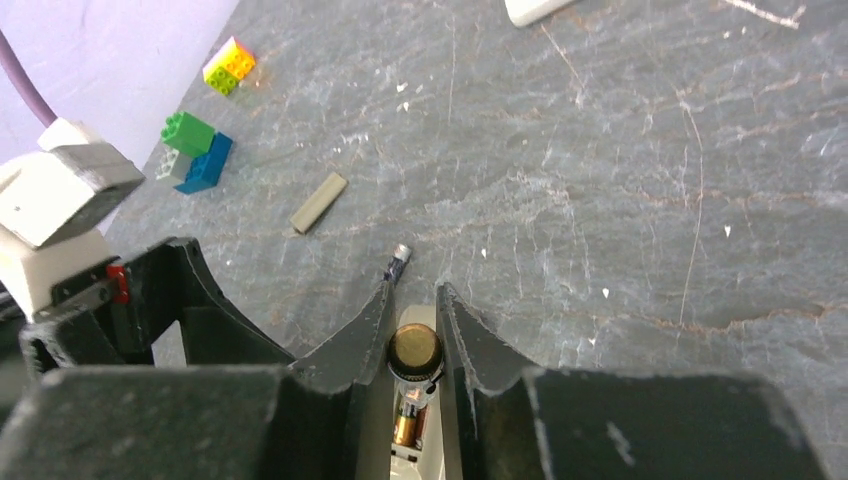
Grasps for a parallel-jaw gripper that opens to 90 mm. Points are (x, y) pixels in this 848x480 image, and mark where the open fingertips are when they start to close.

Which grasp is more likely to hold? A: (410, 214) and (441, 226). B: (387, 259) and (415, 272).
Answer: B

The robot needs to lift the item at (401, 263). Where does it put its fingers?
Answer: [[387, 256], [417, 271]]

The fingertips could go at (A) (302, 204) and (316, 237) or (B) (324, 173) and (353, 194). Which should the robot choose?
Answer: A

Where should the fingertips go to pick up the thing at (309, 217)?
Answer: [[307, 195], [332, 221]]

